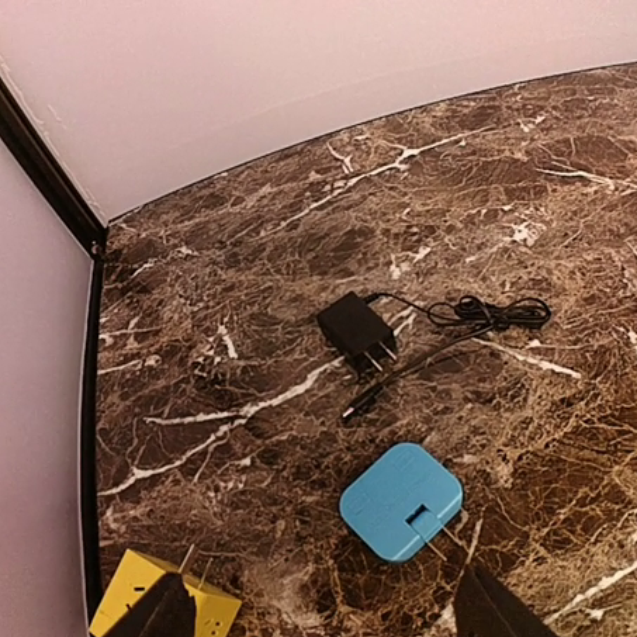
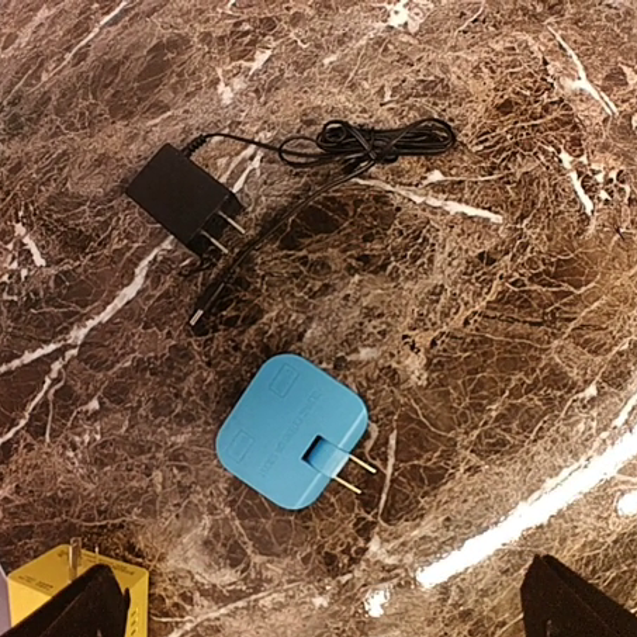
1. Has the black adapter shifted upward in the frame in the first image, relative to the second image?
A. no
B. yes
A
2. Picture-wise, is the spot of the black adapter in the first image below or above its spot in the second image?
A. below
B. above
A
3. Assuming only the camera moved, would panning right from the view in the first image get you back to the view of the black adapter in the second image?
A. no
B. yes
B
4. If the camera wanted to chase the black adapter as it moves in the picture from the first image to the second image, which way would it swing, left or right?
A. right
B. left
B
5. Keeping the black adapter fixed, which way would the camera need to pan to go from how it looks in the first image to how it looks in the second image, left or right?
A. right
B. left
A
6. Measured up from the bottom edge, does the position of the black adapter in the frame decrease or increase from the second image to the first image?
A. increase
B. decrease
B
